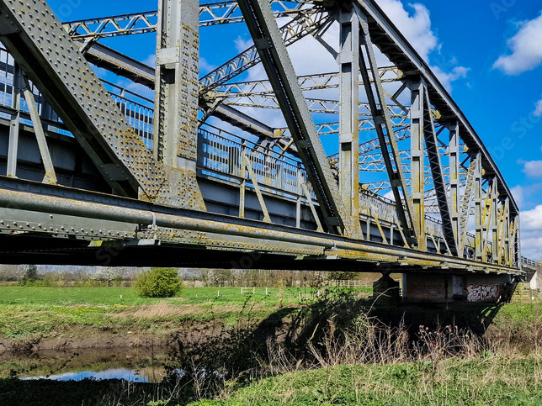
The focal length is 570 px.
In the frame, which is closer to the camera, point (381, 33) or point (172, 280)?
point (381, 33)

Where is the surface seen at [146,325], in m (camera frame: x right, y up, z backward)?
(-7.16, -7.04, -34.08)

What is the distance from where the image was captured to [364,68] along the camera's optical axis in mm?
14448

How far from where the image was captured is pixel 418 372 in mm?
12776

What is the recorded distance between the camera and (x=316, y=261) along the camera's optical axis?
44.5 feet

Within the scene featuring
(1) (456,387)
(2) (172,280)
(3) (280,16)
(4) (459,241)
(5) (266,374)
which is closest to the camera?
(1) (456,387)

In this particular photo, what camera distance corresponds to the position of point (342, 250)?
11.4 metres

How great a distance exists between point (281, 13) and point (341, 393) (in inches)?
434

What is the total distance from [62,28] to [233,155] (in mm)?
6720

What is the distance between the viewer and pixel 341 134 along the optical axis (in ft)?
44.0

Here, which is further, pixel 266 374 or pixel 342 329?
pixel 342 329

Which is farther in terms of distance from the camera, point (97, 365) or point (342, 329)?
point (97, 365)

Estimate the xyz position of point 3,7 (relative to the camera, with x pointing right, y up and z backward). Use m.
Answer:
(-2.45, 1.80, -5.33)

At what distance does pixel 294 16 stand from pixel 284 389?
1080cm

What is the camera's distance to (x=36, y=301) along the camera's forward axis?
43.5 m

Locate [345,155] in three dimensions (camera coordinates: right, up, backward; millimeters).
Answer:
(1744, 1104, -13222)

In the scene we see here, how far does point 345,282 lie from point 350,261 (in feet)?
96.1

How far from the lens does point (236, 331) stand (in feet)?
65.1

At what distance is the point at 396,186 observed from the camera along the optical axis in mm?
15722

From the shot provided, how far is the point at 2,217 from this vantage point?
17.5 feet

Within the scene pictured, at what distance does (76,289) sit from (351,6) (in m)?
43.9

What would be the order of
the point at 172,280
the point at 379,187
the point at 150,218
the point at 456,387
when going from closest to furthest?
the point at 150,218 → the point at 456,387 → the point at 379,187 → the point at 172,280

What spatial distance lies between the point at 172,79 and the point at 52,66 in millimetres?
1993
